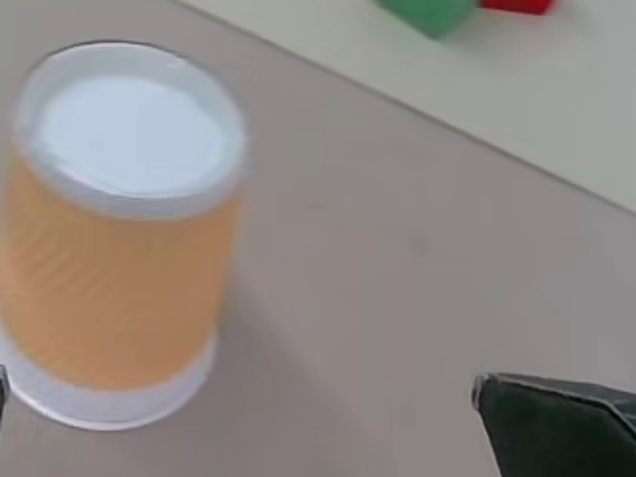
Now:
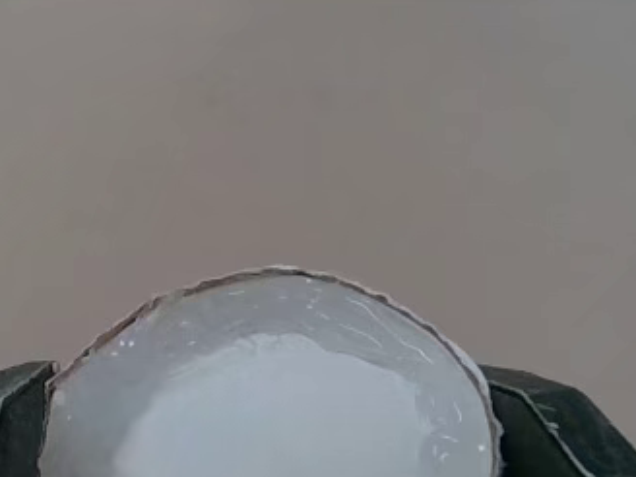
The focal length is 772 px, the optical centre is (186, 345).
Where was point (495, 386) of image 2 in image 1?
on the gripper
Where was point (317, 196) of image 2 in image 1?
[404, 358]
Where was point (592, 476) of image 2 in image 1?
on the gripper
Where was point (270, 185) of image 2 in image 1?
[366, 329]
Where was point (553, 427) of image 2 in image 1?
on the gripper
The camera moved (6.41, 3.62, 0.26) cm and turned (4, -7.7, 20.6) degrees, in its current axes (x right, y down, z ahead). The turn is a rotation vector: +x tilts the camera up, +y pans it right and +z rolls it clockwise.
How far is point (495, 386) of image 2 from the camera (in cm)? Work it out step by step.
Match in image 1: it moves with the camera, so can't triangulate
Depth by eye ≈ 8.4 cm
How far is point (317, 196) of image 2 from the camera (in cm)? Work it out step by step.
Match in image 1: (404, 358)
Lens distortion: small
Without the rotation = (404, 358) rotated by (-4, 7.7, -20.6) degrees = (519, 312)
Parallax in x = 519 − 317 = 202 px
Pixels from centre = 519 − 186 = 333 px
Depth = (focal length × move right − pixels from centre × move ahead) ÷ parallax = (772 × 6.41 − 333 × 0.26) ÷ 202 = (4948.52 − 86.58) ÷ 202 = 4861.94 ÷ 202 = 24.1 cm
